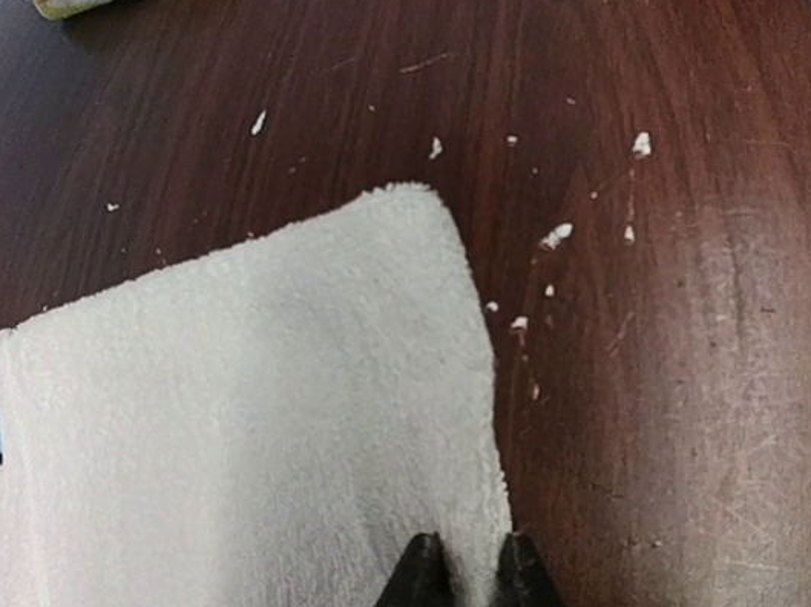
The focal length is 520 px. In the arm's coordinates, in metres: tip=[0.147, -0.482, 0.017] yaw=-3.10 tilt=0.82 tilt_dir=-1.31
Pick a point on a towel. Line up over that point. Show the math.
Towel: at (235, 428)
Going straight down, the gripper lands at: (471, 558)
Offset right in the picture ≈ -0.054 m
Offset up in the picture ≈ 0.024 m
Picture right, in the arm's axes = (cos(yaw), sin(yaw)) = (cos(-3.10), sin(-3.10)) = (-0.999, -0.042)
Picture up, in the arm's axes = (-sin(yaw), cos(yaw)) = (0.042, -0.999)
Move = offset right × picture right + offset up × picture up = -0.054 × (-0.999, -0.042) + 0.024 × (0.042, -0.999) = (0.055, -0.022) m
Target = tip + move = (0.147, -0.482) + (0.055, -0.022) = (0.202, -0.504) m
Distance to move = √(0.055² + (-0.022)²) = 0.059 m
Lined up before the move (within 0.02 m)? 0.059 ≥ 0.02, so no
